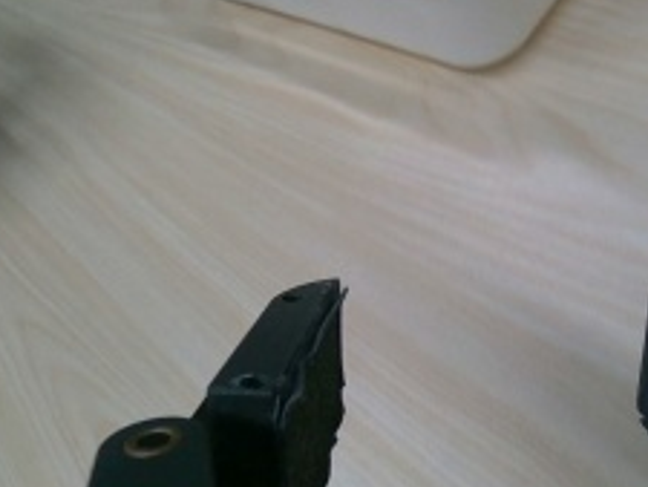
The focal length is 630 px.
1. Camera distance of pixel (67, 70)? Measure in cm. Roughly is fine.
Estimated at 41 centimeters.
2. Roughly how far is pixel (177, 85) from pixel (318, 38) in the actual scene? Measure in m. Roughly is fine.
Approximately 0.08 meters.
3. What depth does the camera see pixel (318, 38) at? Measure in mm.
Approximately 299 millimeters.
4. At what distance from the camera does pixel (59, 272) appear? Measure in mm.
About 316 millimeters.
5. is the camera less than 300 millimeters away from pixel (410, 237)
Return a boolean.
True
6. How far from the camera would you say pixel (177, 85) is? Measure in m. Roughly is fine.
I'd estimate 0.34 meters.
